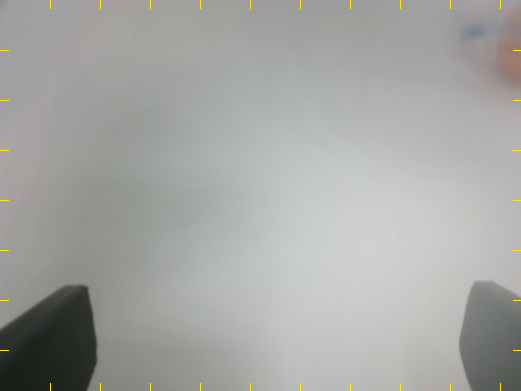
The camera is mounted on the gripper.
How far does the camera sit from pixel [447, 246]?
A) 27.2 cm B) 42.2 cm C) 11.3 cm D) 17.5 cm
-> B
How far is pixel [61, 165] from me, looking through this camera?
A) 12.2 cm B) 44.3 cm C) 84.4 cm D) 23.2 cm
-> B
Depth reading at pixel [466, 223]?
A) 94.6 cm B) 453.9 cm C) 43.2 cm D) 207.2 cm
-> C
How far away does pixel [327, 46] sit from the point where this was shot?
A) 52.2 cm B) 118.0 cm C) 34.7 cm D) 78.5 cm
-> A
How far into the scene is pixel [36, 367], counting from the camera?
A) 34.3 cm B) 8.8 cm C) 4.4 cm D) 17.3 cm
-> B
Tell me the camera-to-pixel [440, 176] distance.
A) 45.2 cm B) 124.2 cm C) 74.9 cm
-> A
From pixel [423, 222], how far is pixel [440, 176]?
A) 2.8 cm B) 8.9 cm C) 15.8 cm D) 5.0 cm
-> D
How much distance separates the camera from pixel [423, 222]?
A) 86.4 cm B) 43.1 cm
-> B
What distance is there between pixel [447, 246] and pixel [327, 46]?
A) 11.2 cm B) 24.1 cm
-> B
